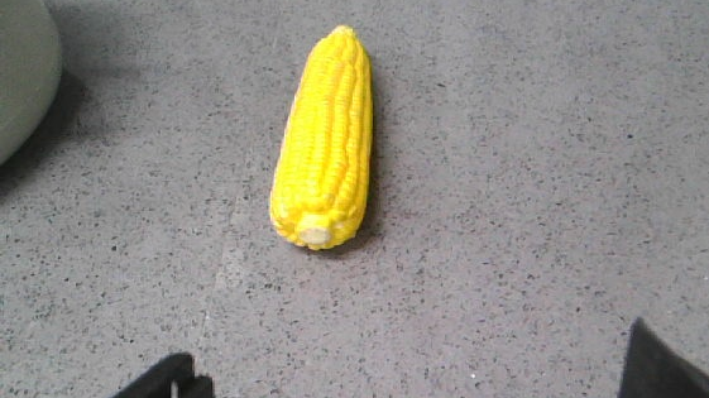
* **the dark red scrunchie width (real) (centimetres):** no dark red scrunchie in view
* **pixel of the corn:** (326, 143)
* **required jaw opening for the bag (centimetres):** can't see any bag
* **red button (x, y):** red button not found
